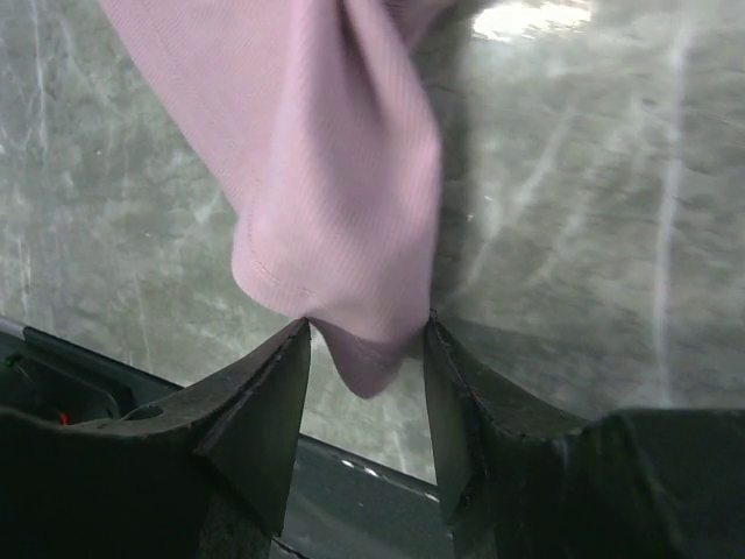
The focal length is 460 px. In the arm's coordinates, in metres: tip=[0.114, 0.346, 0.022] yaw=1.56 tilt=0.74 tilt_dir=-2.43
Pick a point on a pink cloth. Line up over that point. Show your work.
Pink cloth: at (296, 96)
Going straight down, the gripper lands at: (365, 334)
Offset right in the picture ≈ -0.009 m
Offset up in the picture ≈ 0.072 m
Picture right, in the arm's axes = (cos(yaw), sin(yaw)) = (cos(1.56), sin(1.56)) = (0.011, 1.000)
Picture up, in the arm's axes = (-sin(yaw), cos(yaw)) = (-1.000, 0.011)
Move = offset right × picture right + offset up × picture up = -0.009 × (0.011, 1.000) + 0.072 × (-1.000, 0.011) = (-0.072, -0.008) m
Goal = tip + move = (0.114, 0.346) + (-0.072, -0.008) = (0.042, 0.338) m
Length of the move = √((-0.072)² + (-0.008)²) = 0.072 m
Lined up already (within 0.02 m)? 0.072 ≥ 0.02, so no
